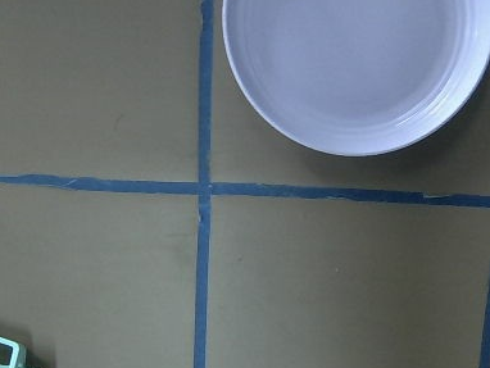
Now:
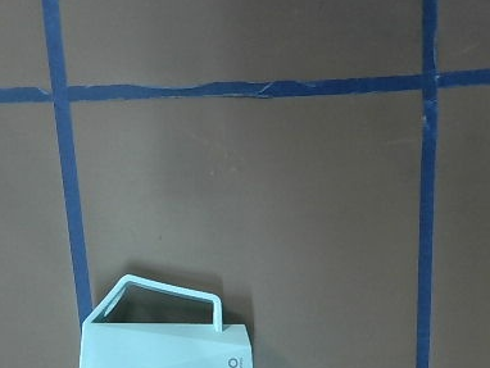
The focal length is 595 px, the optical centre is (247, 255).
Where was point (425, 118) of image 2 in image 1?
[200, 217]
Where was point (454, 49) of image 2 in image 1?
[224, 165]
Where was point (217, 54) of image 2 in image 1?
[34, 153]
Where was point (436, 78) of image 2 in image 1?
[209, 187]
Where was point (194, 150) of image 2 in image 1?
[13, 225]
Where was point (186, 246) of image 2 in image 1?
[4, 300]
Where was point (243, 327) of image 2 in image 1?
out of view
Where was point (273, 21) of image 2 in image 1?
[79, 131]
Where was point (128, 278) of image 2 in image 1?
out of view
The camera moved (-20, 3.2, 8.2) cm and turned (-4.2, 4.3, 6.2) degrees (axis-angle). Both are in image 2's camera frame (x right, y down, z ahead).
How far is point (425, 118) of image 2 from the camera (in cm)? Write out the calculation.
In image 1: (200, 217)
Lens distortion: small
With the camera's turn undone = (200, 217) rotated by (4.2, -4.3, -6.2) degrees = (148, 180)
Parallax in x = 148 - 425 = -277 px
Pixels from centre = 148 - 247 = -99 px
Depth = (focal length * move right - pixels from centre * move ahead) / parallax = (595 * (-20) - (-99) * 8.2) / (-277) = (-11900 - (-811.8)) / (-277) = -11088.2 / (-277) = 40.0 cm
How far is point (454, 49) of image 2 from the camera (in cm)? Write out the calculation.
In image 1: (224, 165)
Lens distortion: small
With the camera's turn undone = (224, 165) rotated by (4.2, -4.3, -6.2) degrees = (166, 125)
Parallax in x = 166 - 454 = -288 px
Pixels from centre = 166 - 247 = -81 px
Depth = (focal length * move right - pixels from centre * move ahead) / parallax = (595 * (-20) - (-81) * 8.2) / (-288) = (-11900 - (-664.2)) / (-288) = -11235.8 / (-288) = 39.0 cm
